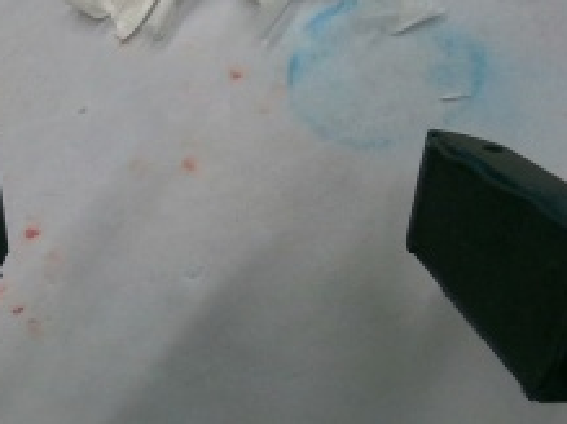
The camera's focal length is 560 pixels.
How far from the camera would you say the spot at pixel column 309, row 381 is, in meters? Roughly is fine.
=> 0.11 meters
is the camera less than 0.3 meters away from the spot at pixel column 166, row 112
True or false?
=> true
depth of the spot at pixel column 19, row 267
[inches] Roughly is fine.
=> 5 inches
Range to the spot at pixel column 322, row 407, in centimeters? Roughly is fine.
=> 11 centimeters
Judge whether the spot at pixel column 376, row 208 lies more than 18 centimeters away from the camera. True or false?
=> false
